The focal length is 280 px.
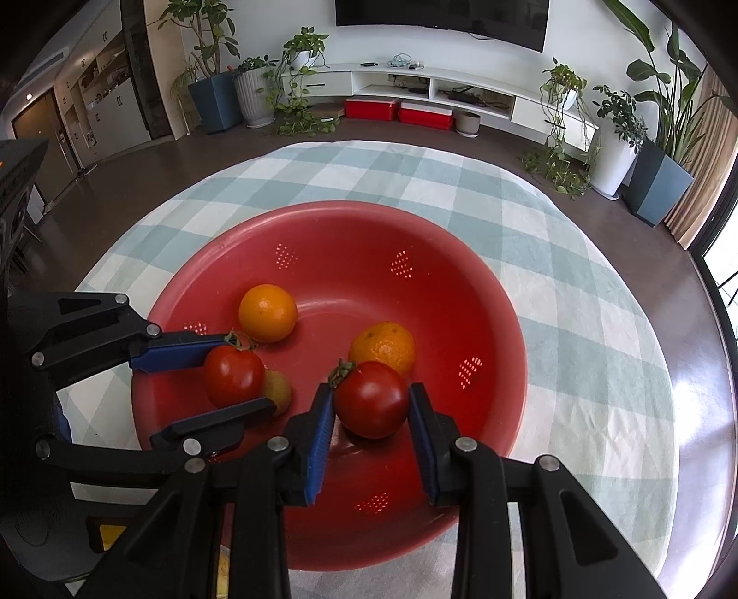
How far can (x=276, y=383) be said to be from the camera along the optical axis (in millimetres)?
140

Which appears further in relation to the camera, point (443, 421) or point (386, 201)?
point (386, 201)

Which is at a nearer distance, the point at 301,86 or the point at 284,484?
the point at 284,484

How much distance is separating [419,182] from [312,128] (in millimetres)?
1655

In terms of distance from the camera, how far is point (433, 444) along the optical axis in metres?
0.078

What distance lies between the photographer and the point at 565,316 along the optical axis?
185mm

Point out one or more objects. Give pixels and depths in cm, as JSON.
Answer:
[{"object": "mandarin", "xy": [382, 347], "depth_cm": 14.0}, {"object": "small yellowish fruit", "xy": [277, 392], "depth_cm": 13.9}, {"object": "red perforated bowl", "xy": [498, 332], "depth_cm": 11.9}]

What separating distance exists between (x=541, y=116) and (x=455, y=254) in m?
1.674

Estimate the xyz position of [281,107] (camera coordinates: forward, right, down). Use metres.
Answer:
(1.474, -0.612, -1.465)

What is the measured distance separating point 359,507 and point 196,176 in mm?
1861

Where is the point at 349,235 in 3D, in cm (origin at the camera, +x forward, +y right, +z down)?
(17.4, -1.3, -5.3)

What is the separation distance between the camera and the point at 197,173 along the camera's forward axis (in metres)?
1.336

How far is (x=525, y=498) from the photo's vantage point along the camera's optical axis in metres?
0.061

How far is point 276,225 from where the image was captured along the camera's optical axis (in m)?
0.167

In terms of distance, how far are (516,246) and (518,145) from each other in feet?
6.119

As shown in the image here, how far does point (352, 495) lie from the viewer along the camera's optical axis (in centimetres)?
11.1

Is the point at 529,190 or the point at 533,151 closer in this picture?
the point at 529,190

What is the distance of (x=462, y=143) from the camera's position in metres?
1.388
